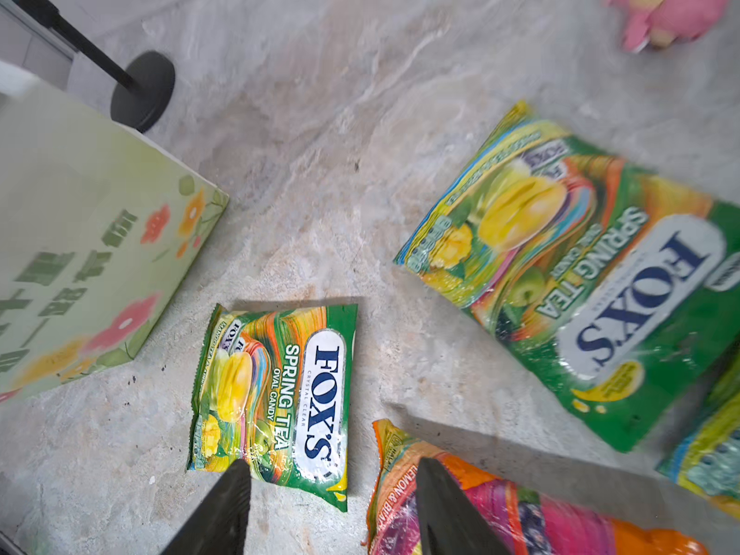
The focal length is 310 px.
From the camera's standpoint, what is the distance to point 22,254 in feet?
0.51

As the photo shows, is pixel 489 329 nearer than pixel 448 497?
No

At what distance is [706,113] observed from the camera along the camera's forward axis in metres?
0.22

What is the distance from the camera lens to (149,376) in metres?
0.31

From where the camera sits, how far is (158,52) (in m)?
0.45

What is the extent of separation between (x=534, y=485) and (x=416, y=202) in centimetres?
19.8

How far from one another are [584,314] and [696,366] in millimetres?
51

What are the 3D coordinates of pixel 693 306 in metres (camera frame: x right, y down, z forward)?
(0.159, 0.014, 0.173)

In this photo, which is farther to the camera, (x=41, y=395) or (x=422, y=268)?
(x=41, y=395)

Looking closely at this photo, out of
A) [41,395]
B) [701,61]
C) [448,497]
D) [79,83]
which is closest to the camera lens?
[448,497]

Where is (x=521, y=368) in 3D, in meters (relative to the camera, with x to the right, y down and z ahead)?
(0.097, 0.056, 0.214)

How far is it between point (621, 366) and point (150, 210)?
0.32 m

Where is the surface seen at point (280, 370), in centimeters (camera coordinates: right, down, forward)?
(-7.2, 6.9, 23.7)

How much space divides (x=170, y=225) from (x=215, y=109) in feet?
0.65

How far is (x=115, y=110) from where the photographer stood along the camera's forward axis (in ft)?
1.41

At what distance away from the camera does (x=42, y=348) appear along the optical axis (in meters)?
0.20

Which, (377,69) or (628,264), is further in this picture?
(377,69)

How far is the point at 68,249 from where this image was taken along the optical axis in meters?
0.18

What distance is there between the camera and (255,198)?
1.057ft

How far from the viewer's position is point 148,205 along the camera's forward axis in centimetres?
21.7

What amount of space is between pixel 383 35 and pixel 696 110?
24.4cm

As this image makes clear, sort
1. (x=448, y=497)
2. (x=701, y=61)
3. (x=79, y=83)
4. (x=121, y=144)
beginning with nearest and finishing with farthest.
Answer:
(x=448, y=497) < (x=121, y=144) < (x=701, y=61) < (x=79, y=83)

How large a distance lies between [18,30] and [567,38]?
0.82 meters
